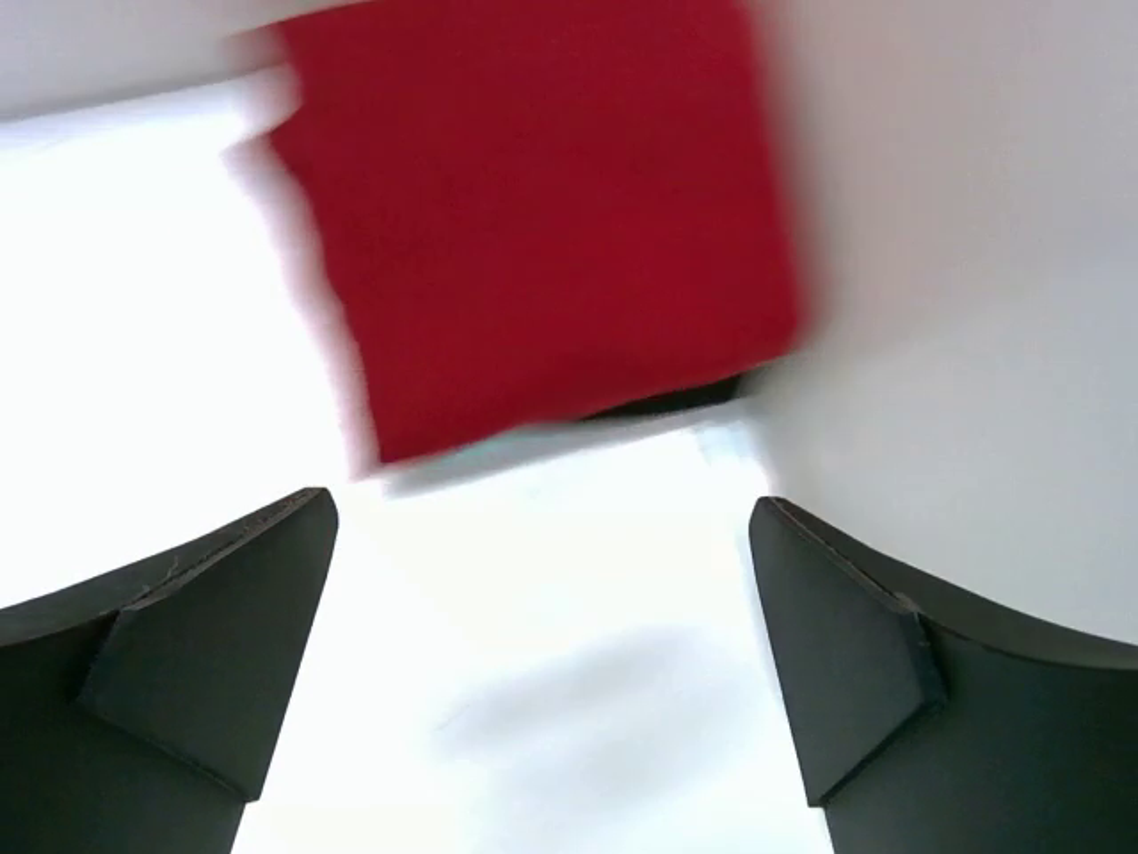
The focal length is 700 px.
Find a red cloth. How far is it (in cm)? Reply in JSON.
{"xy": [539, 182], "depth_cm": 36.6}
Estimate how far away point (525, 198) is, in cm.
36.7
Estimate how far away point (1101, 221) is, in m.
0.216
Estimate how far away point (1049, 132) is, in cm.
22.5
